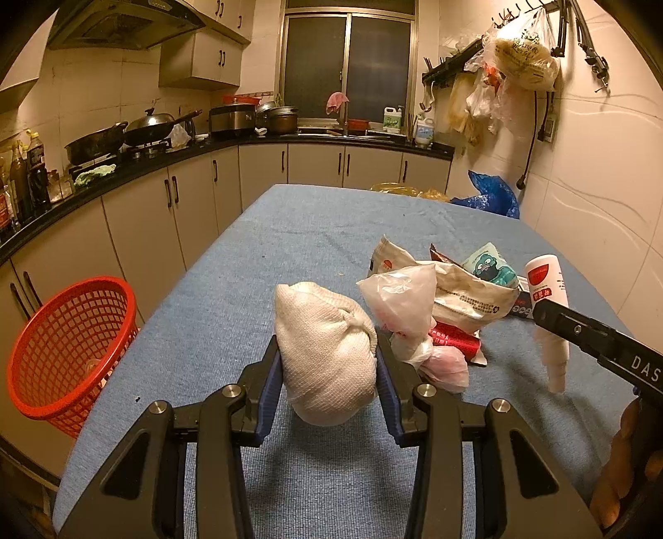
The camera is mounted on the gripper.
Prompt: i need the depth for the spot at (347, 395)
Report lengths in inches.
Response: Around 3.8 in.

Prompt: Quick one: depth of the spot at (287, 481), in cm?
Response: Around 10.2 cm.

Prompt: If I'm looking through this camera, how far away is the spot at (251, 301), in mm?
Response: Around 225 mm.

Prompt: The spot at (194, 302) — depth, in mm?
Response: Around 215 mm.

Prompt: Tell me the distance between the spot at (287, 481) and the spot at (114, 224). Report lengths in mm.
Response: Around 914 mm.

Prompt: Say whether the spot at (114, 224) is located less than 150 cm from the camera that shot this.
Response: Yep.

